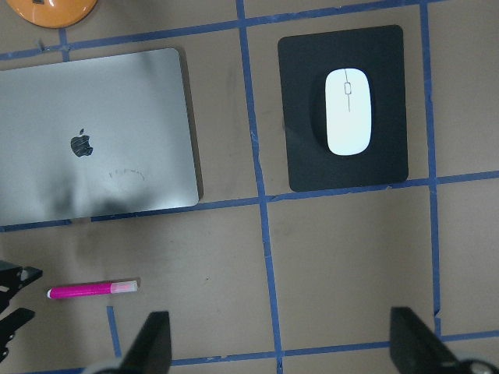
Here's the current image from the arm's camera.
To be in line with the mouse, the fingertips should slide 114 mm right.
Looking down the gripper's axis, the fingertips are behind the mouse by 322 mm.
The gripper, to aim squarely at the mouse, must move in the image up.
